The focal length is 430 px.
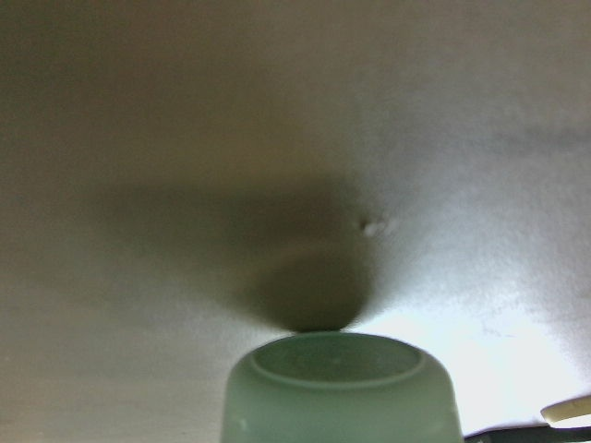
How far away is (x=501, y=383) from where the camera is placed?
239 millimetres

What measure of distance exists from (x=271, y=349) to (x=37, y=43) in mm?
94

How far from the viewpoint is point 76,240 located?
3.09 inches

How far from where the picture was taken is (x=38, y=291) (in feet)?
0.31

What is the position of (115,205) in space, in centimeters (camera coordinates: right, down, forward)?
(-3.0, -0.2, 7.0)

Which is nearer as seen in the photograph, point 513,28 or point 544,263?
point 513,28

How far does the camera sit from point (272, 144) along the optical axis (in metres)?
0.06

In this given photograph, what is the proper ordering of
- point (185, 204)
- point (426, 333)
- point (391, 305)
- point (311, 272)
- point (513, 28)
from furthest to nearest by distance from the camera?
point (426, 333)
point (391, 305)
point (311, 272)
point (185, 204)
point (513, 28)

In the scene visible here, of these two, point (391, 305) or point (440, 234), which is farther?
point (391, 305)

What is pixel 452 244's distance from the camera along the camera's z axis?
9.2 centimetres

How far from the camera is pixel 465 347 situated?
0.544 ft

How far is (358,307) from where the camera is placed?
4.69 inches

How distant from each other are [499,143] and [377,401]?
7.0cm

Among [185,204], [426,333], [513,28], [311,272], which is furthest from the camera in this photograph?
[426,333]

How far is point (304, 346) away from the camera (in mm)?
121

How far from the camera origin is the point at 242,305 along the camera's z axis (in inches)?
4.37

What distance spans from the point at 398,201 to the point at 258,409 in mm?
63

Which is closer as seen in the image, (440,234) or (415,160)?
(415,160)

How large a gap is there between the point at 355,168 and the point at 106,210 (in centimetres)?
4.2

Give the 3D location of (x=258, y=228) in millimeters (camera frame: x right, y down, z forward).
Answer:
(-7, 2, 80)

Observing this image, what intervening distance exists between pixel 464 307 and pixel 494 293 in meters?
0.01

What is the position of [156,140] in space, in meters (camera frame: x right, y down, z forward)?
(-0.019, -0.011, 0.059)
